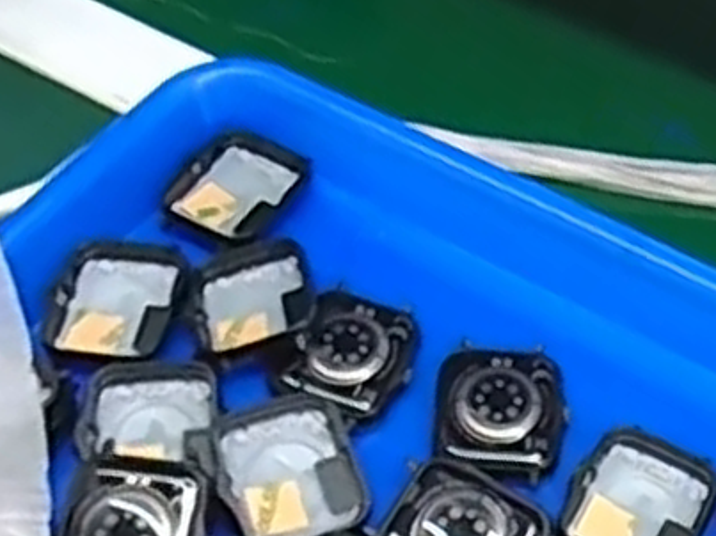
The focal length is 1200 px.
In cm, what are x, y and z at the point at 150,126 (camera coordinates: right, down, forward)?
(-6.6, -4.6, 40.6)

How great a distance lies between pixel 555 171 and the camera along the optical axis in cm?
42.1

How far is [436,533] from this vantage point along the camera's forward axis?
0.321 meters

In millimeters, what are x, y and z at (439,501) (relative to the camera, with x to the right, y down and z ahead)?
(23, 64, 326)

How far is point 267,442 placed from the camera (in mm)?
349

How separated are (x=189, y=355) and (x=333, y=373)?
44 mm

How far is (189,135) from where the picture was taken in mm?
411

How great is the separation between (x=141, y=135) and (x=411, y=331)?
0.364ft

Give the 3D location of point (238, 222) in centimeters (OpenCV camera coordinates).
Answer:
(-3.8, -1.5, 40.5)

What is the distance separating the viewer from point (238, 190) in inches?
16.48

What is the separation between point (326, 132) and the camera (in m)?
0.410

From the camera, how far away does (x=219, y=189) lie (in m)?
0.416

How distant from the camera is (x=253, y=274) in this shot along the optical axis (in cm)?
39.1

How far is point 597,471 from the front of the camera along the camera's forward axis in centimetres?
34.0
